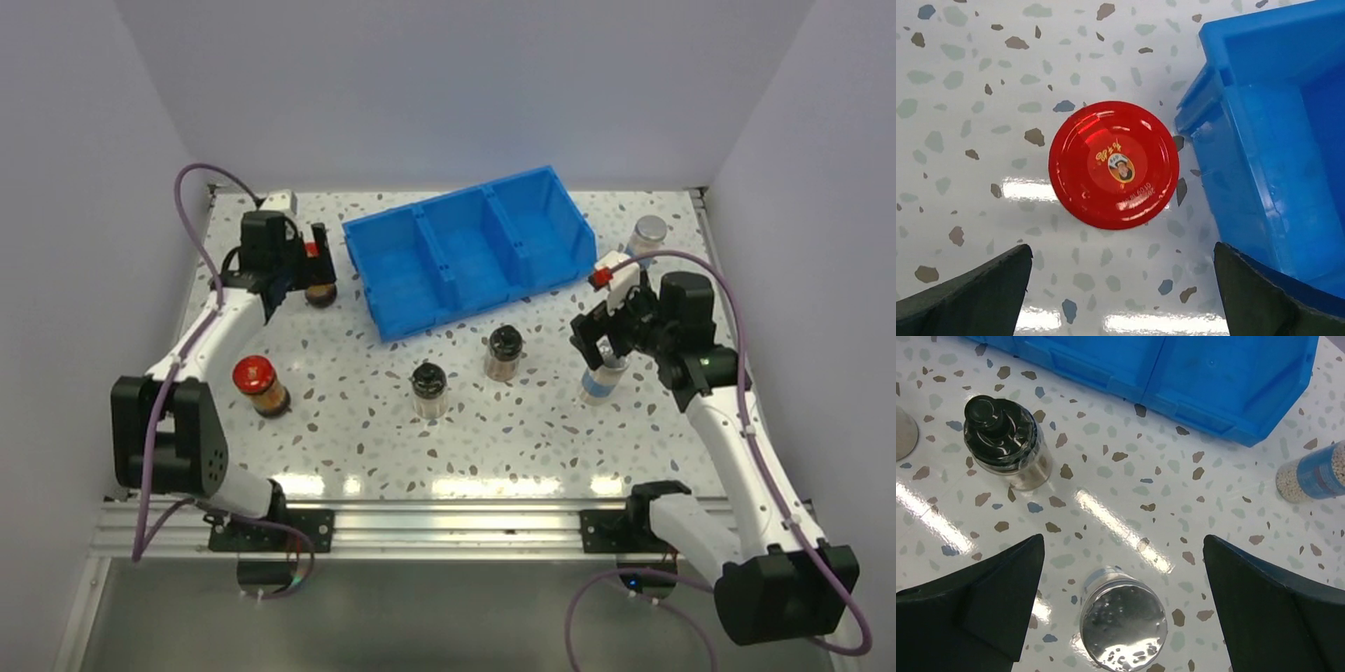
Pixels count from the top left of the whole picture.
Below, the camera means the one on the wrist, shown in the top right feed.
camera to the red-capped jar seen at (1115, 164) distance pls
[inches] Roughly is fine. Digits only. 6
